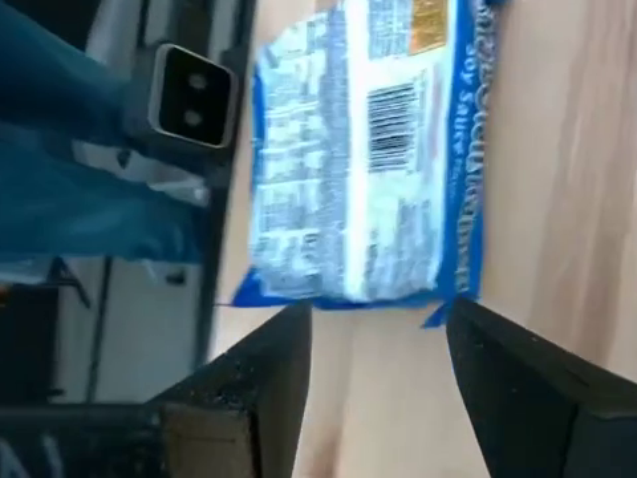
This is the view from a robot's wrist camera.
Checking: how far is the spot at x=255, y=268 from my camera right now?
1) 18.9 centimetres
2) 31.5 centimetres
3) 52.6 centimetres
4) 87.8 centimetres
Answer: 1
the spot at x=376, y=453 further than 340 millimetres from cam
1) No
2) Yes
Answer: 1
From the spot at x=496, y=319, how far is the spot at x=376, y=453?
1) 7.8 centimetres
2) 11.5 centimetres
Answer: 2
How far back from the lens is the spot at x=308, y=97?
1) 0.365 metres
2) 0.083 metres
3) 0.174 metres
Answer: 3
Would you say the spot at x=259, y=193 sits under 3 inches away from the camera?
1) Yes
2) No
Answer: 2
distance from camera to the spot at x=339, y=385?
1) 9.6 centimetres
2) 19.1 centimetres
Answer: 2
